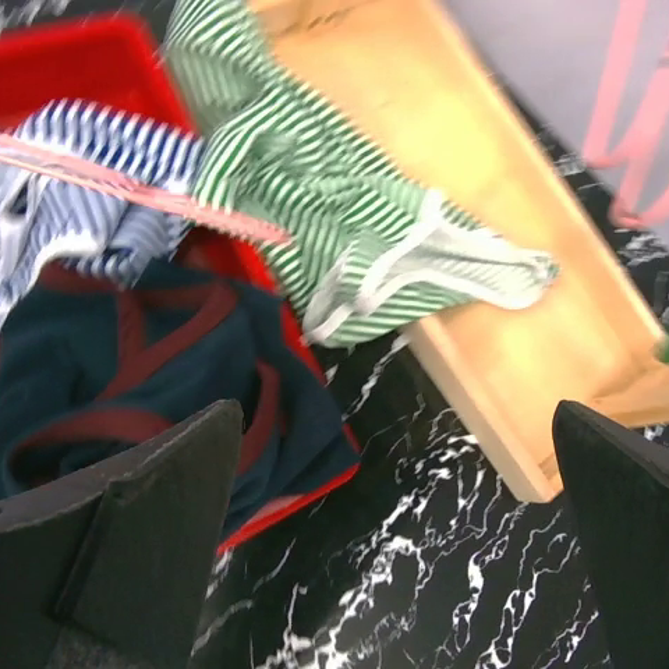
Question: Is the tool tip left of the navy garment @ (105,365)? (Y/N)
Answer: N

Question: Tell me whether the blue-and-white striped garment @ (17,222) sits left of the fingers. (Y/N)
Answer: Y

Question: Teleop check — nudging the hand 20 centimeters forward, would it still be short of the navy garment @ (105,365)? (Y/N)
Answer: N

